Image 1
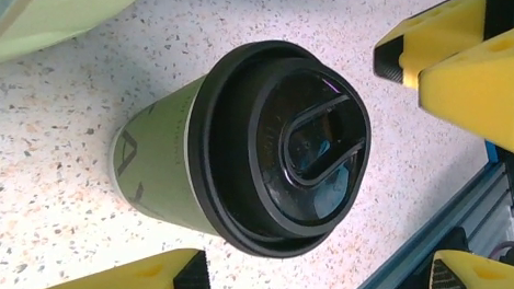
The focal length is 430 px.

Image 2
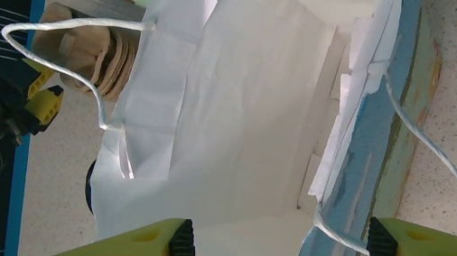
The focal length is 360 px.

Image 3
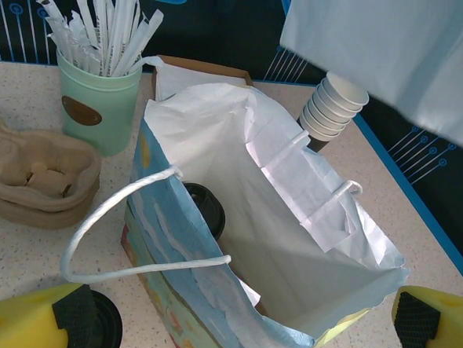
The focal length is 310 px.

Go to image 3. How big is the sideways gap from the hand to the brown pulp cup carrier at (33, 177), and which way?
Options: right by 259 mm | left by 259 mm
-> left by 259 mm
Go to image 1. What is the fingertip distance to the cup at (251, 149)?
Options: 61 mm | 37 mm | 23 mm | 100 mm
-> 61 mm
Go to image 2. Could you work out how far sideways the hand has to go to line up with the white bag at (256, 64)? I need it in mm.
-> left by 19 mm
